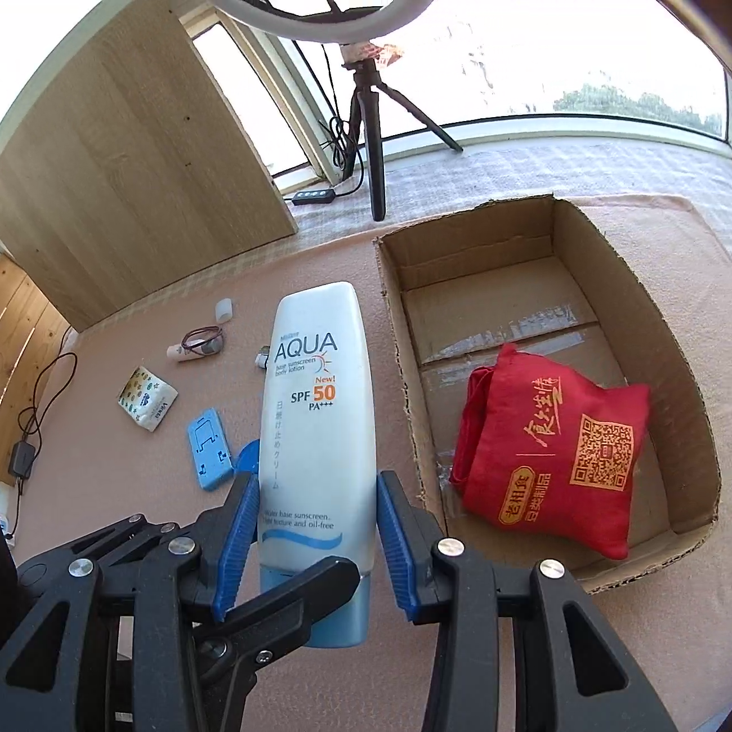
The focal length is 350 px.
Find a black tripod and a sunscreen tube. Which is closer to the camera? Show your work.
Black tripod: pixel (364, 105), depth ≈ 28.9 cm
Sunscreen tube: pixel (317, 425), depth ≈ 12.0 cm
Compare the depths: 12.0 < 28.9
Answer: sunscreen tube
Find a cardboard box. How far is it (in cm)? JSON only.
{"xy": [524, 270], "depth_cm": 24.7}
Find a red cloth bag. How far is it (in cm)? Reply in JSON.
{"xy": [549, 446], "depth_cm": 14.5}
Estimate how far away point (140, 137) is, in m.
0.318
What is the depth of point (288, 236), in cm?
43.0
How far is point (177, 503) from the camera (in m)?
0.299
